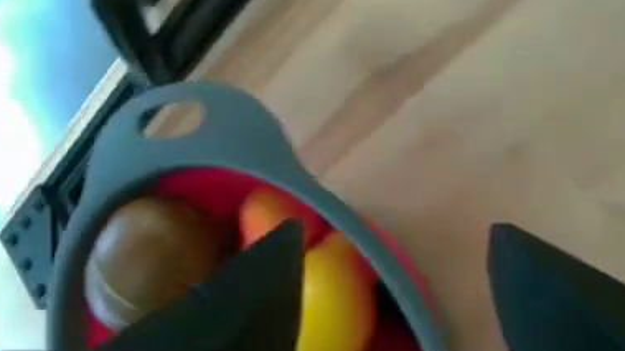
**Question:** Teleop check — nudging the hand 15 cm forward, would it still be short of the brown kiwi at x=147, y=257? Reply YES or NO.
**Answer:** NO.

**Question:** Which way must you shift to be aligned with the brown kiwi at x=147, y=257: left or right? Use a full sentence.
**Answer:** Relative to the gripper, the brown kiwi at x=147, y=257 is on the left.

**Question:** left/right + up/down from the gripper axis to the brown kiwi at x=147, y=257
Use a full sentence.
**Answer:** It's 9.0 cm left and 5.2 cm down in the gripper's frame.

